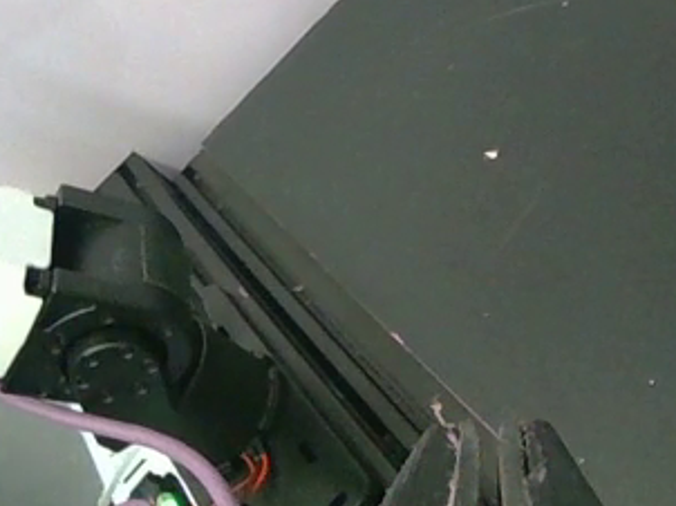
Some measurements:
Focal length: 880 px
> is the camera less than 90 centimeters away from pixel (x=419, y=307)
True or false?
True
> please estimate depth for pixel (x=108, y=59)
68.2 centimeters
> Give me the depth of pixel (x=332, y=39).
64.7 centimeters
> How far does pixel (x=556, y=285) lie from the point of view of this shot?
40.9 centimeters
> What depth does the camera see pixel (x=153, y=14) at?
68.1 centimeters
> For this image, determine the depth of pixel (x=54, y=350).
37.0 centimeters
